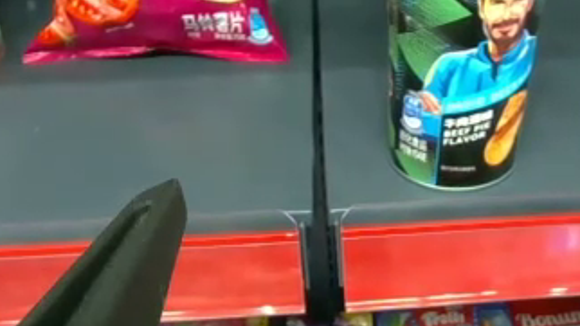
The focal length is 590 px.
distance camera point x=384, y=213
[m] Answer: Approx. 0.262 meters.
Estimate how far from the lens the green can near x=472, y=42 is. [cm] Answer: Approx. 22.7 centimeters.
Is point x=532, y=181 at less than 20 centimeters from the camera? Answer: No.
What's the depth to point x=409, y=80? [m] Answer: Approx. 0.253 meters.
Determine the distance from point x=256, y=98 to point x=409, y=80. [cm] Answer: Approx. 12.7 centimeters.
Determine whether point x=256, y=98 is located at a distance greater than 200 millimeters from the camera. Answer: Yes.
